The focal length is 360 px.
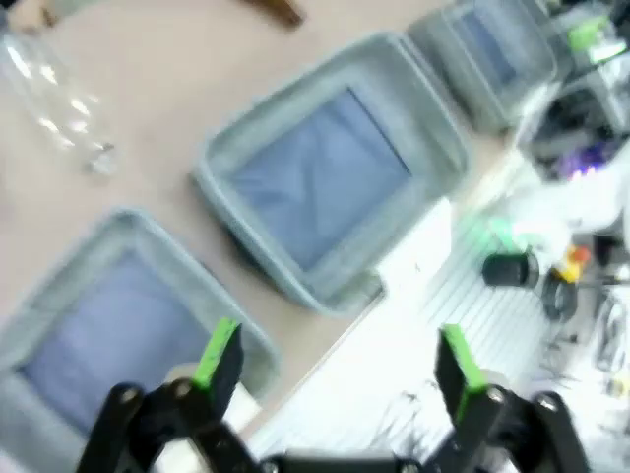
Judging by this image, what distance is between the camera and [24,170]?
0.321 meters

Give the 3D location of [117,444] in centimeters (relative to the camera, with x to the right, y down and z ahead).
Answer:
(-5.1, 5.2, 7.2)

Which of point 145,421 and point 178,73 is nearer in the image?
point 145,421

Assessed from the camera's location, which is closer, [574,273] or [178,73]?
[178,73]

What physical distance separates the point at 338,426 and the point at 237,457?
584 mm

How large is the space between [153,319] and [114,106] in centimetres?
25.7

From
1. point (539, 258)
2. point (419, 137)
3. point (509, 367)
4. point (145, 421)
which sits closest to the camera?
point (145, 421)

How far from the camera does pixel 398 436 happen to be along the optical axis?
62.9cm

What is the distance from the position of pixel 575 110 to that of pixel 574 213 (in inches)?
53.59

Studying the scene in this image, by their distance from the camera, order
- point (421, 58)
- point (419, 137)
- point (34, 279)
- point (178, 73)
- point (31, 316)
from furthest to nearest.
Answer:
point (421, 58)
point (419, 137)
point (178, 73)
point (34, 279)
point (31, 316)

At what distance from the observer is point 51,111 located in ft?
1.099

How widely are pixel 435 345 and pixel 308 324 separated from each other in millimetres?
359

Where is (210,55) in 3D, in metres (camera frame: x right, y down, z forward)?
(-0.136, -0.241, 0.407)

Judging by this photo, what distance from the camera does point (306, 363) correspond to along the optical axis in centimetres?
42.8

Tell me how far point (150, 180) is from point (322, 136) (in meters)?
0.220

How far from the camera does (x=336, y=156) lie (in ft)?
1.476

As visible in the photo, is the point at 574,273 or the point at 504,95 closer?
the point at 504,95

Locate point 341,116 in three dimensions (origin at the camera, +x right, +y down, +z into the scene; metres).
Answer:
(0.035, -0.166, 0.455)

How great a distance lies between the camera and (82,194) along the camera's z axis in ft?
1.140

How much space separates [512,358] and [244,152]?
0.785 meters

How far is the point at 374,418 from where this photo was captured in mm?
612

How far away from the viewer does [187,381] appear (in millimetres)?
98

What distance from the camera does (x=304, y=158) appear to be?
434mm
